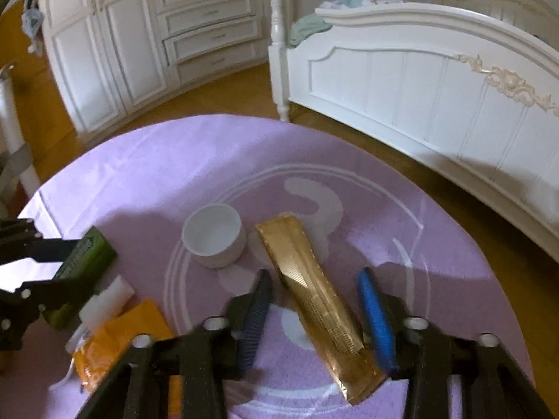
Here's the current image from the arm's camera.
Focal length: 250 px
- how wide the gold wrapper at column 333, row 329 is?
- 2.0 centimeters
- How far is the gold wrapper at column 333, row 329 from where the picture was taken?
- 9.9 centimeters
